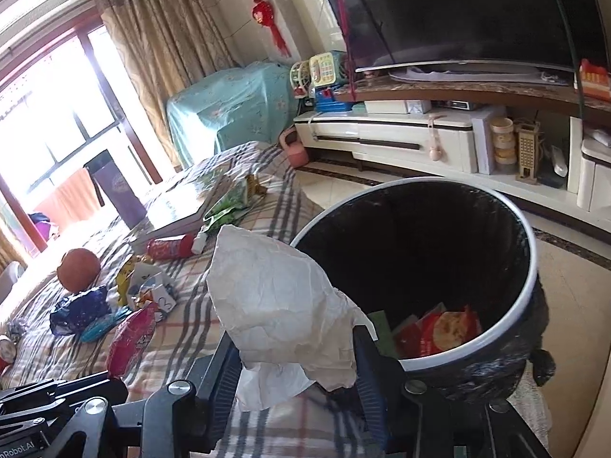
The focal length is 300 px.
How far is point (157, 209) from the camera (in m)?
0.530
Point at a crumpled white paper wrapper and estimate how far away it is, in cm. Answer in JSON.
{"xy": [284, 305], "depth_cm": 10.1}
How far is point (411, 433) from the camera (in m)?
0.060
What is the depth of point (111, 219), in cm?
75.8
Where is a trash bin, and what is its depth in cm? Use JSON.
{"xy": [522, 301], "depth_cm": 12.8}
